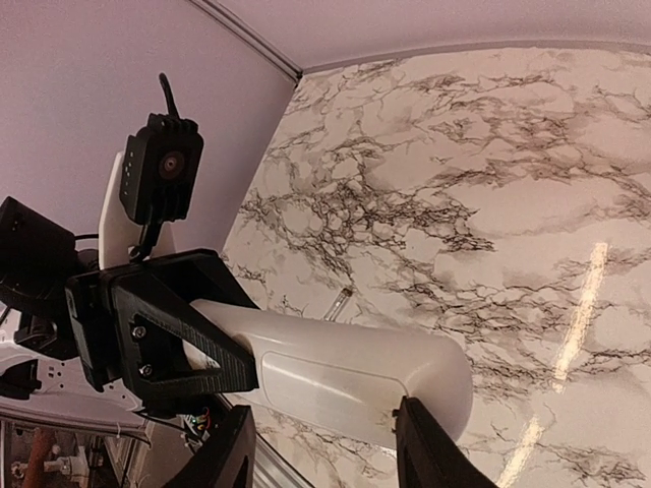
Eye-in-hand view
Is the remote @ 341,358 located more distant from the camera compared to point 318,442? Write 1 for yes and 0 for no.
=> 0
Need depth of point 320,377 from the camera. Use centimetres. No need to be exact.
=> 11 centimetres
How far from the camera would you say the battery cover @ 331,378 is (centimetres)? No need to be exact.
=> 11 centimetres
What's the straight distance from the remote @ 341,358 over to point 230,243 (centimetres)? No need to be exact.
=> 66 centimetres
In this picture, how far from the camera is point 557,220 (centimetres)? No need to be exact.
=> 33 centimetres
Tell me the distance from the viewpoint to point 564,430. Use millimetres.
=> 250 millimetres
